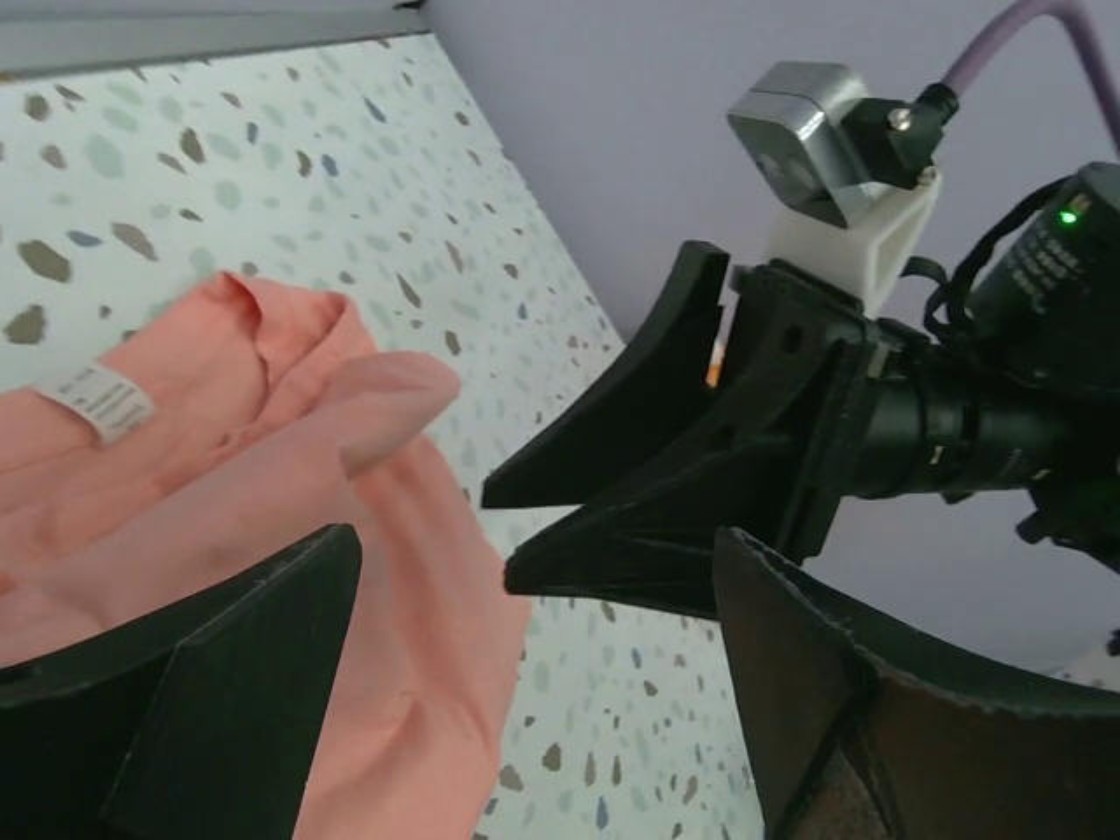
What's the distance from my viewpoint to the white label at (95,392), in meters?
0.254 meters
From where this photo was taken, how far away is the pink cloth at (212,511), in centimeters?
21.0 centimeters
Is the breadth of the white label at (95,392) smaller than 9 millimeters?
no
